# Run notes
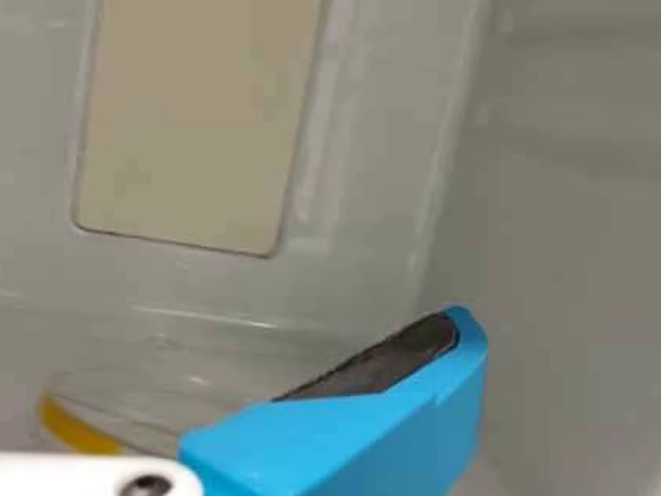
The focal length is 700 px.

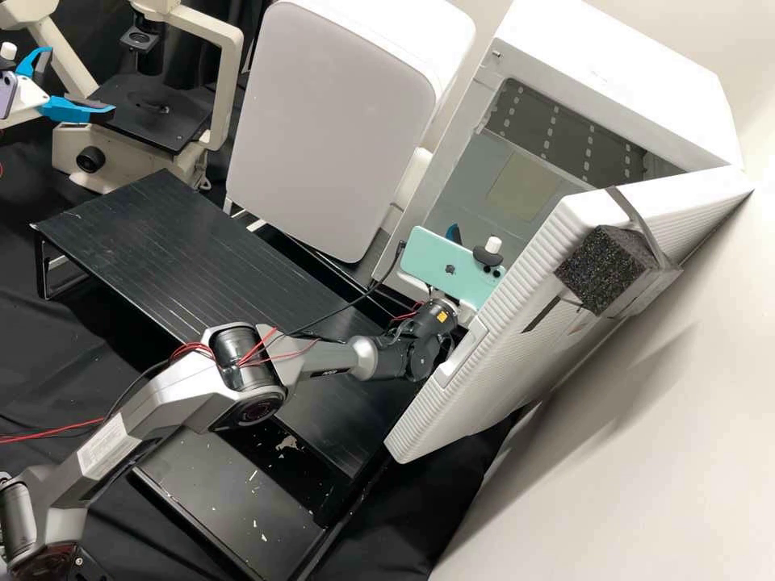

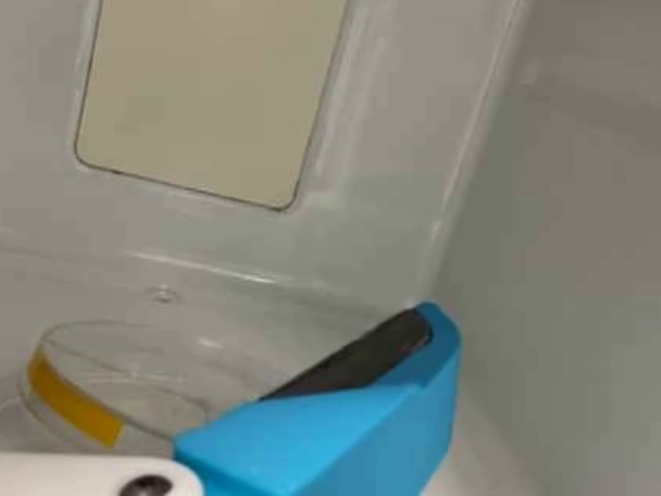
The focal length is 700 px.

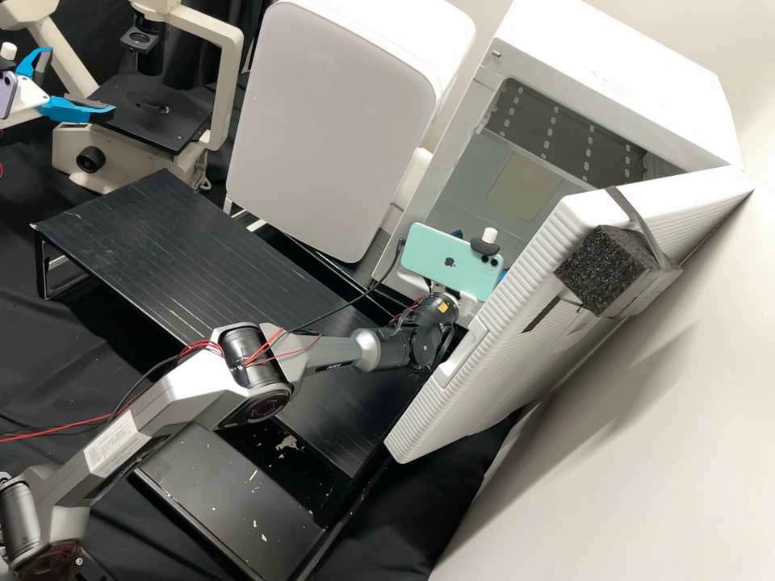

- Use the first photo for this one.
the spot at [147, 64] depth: 31.8 cm
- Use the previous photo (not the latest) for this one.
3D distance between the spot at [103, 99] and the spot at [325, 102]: 9.2 cm
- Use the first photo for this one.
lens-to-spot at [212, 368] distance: 31.8 cm
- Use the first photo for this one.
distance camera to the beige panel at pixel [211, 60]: 31.9 cm
